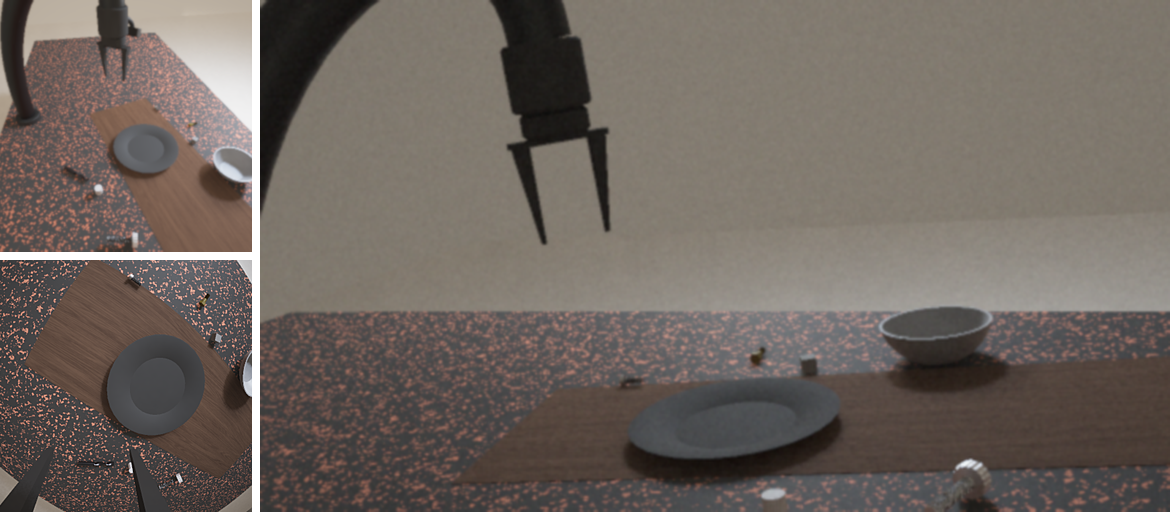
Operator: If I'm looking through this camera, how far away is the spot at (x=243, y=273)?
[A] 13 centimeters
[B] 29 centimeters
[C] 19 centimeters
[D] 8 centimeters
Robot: B
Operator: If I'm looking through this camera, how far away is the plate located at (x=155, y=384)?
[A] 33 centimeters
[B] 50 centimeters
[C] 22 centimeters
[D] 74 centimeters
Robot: A
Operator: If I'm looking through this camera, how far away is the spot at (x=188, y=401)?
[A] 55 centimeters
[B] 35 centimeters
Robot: B
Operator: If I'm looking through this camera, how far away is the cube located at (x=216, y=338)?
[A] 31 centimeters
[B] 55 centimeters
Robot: A
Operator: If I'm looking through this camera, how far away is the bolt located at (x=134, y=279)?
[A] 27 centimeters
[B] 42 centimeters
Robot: A
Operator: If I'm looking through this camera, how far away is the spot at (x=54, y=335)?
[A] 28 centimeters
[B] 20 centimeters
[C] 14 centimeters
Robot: A
